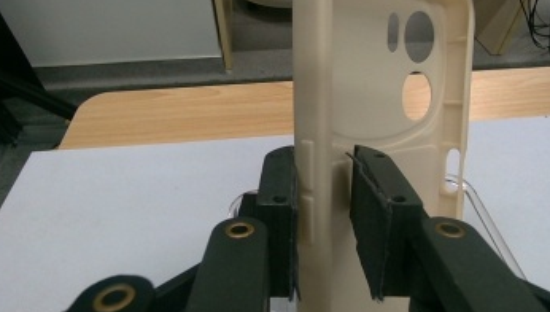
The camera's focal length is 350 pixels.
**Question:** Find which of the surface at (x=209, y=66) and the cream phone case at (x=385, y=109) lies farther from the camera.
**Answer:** It would be the surface at (x=209, y=66).

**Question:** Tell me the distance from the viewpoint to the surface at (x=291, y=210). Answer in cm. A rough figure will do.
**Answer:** 8 centimetres, roughly.

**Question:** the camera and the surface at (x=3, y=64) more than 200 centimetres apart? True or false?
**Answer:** false

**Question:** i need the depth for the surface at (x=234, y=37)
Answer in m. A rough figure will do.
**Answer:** I'd estimate 1.59 metres.

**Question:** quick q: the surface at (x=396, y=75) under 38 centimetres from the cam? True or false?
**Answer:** true

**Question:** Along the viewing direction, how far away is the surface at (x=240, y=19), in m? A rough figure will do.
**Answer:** The camera is 1.70 metres from the surface at (x=240, y=19).

